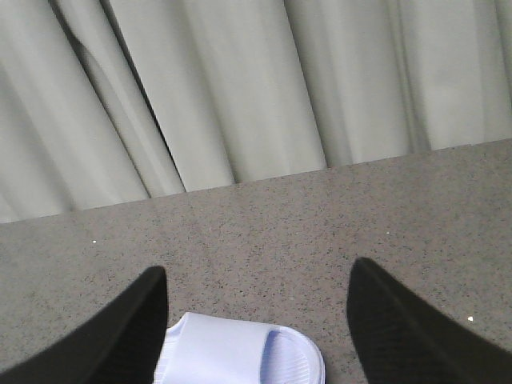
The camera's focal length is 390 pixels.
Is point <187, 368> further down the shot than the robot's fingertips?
yes
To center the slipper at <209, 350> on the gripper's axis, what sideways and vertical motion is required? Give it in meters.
0.040 meters left / 0.172 meters down
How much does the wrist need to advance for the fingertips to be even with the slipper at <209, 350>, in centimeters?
around 15.9 centimeters
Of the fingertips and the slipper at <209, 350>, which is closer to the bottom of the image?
the slipper at <209, 350>
